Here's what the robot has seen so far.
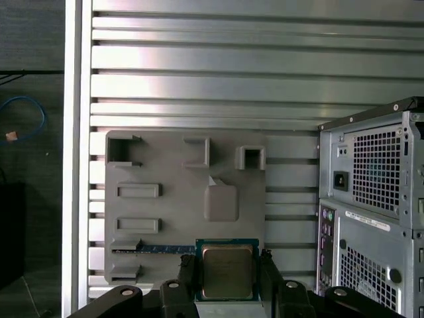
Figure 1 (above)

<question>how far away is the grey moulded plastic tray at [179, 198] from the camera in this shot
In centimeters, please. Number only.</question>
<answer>35.7</answer>
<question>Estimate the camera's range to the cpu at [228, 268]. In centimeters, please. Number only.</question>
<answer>15.1</answer>
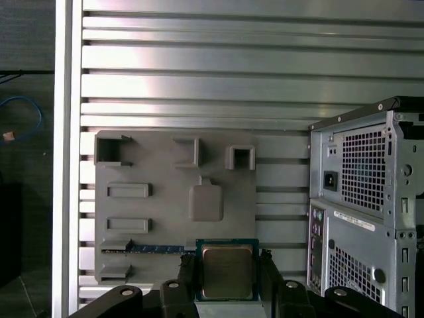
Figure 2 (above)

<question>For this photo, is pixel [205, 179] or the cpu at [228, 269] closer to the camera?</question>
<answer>cpu at [228, 269]</answer>
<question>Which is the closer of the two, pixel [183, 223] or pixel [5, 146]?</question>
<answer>pixel [183, 223]</answer>
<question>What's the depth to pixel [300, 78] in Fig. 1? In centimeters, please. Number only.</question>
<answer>36.9</answer>
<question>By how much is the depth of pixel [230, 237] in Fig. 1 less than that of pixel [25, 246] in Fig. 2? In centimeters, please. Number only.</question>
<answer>82.7</answer>
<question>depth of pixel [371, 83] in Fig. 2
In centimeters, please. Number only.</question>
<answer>37.0</answer>
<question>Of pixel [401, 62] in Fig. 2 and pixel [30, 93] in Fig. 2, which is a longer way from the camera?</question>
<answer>pixel [30, 93] in Fig. 2</answer>
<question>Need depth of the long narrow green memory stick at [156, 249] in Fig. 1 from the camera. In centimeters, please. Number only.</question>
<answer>34.3</answer>
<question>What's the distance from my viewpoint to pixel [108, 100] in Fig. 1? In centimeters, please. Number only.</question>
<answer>36.3</answer>
